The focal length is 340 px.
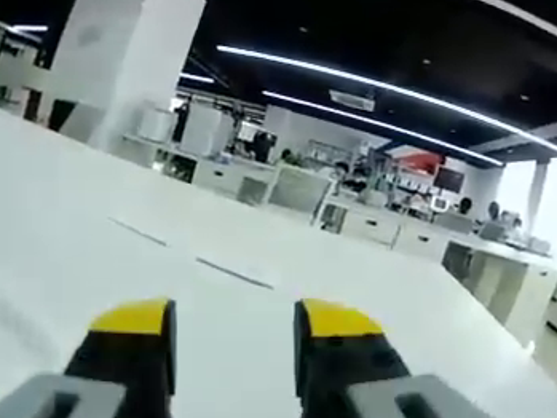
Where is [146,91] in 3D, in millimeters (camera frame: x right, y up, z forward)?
(-1382, 1217, 3168)

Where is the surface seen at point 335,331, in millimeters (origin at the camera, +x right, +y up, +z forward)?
(18, -37, 96)

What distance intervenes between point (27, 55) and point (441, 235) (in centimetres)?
634.4

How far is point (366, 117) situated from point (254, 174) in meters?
2.751

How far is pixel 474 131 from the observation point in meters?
4.647

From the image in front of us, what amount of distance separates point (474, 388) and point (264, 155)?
15.513ft

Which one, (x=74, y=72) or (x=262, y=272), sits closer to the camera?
(x=262, y=272)

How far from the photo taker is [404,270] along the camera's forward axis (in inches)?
31.24

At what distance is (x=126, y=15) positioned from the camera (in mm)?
2666

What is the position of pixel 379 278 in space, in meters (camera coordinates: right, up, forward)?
(0.207, -0.145, 0.659)

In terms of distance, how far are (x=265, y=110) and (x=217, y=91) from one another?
82.0 cm

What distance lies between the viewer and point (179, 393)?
0.667ft

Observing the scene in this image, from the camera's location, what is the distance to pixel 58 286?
258 mm

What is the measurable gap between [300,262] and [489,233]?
180.45 inches

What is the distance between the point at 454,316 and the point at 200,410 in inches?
19.51

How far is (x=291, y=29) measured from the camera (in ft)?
12.842

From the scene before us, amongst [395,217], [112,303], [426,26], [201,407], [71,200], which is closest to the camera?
[201,407]

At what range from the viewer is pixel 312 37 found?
3.996 m

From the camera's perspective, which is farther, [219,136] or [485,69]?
[485,69]

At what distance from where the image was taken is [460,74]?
364.5 cm

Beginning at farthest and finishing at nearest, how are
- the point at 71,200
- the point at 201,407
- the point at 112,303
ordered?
1. the point at 71,200
2. the point at 112,303
3. the point at 201,407

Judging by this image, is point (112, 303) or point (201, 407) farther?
point (112, 303)

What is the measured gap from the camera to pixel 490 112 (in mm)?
4294
